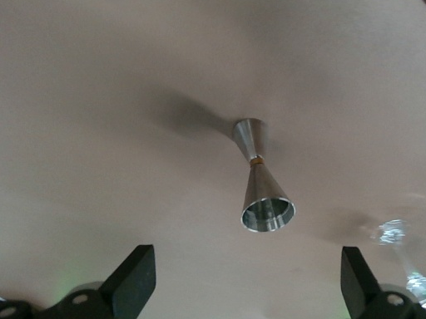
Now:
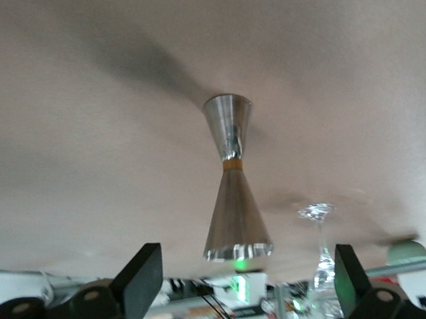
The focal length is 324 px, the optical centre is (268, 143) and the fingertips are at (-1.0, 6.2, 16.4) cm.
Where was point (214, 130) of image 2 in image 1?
[242, 147]
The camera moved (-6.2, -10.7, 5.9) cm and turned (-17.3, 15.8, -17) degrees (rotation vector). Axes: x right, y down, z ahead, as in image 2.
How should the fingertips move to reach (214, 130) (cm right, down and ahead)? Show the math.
Match in image 1: (242, 147)
Lens distortion: small
Without the rotation = (242, 147) rotated by (17.3, -15.8, 17) degrees = (160, 21)
Shift in y = 21 - 130 = -109 px
Pixels from centre = 21 - 143 = -122 px
Depth = (focal length × move down - pixels from centre × move ahead) / shift = (324 × (-10.7) - (-122) × 5.9) / (-109) = (-3466.8 - (-719.8)) / (-109) = -2747 / (-109) = 25.2 cm
Right of the camera = (x - centre x) × depth / focal length = (214 - 268) × 25.2 / 324 = -4.2 cm
Down from the camera = (y - centre y) × depth / focal length = (130 - 143) × 25.2 / 324 = -1.0 cm
From the fingertips = (right, down, depth) - fingertips = (-4.2, -1.0, 25.2) - (-1.0, 6.2, 16.4) = (-3.2, -7.2, 8.8) cm
Between the fingers? no
